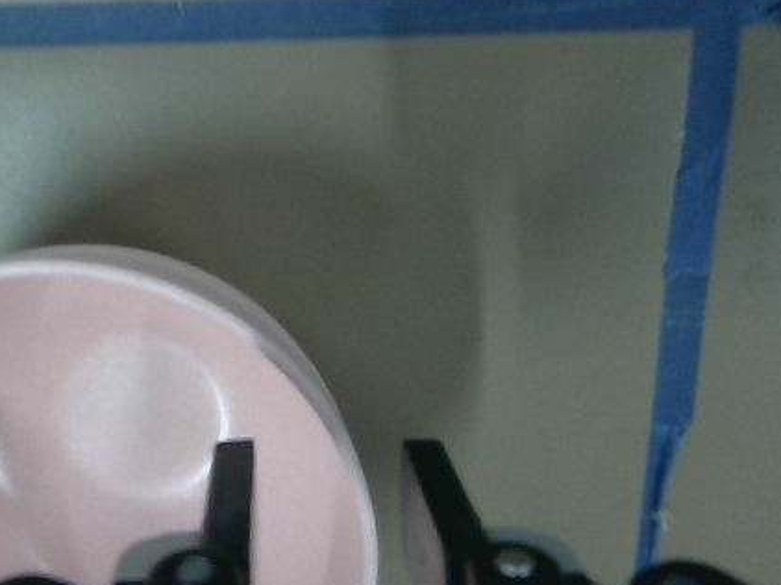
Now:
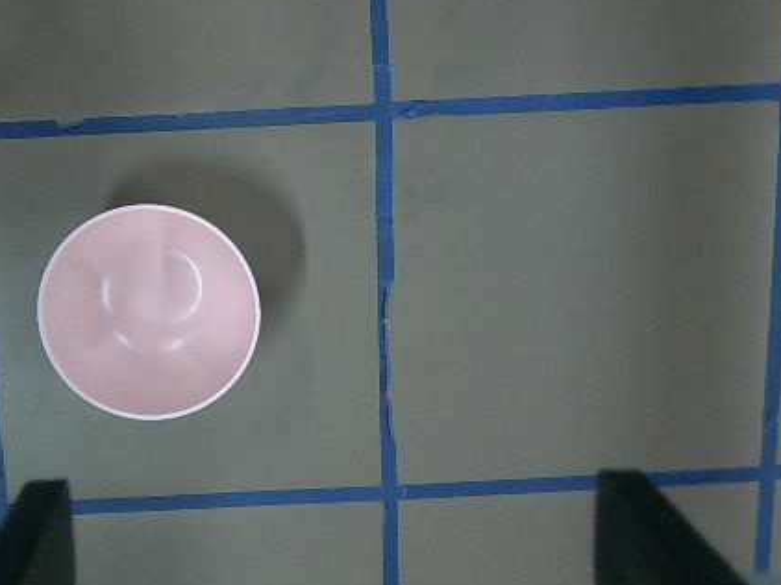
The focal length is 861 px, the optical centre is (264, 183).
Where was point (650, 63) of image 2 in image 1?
out of view
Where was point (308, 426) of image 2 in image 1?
out of view
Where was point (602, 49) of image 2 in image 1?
out of view
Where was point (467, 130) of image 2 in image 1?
out of view
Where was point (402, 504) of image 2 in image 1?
out of view
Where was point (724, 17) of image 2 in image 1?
out of view
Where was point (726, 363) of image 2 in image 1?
out of view
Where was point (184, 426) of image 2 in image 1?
out of view
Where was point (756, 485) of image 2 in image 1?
out of view
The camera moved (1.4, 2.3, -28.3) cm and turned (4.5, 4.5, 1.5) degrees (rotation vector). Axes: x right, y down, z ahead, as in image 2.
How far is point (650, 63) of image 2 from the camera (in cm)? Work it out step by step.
Same point in image 1: out of view, so can't triangulate
Depth ≈ 49.3 cm
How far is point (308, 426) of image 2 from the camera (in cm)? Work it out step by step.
Same point in image 1: out of view, so can't triangulate
Depth ≈ 52.9 cm
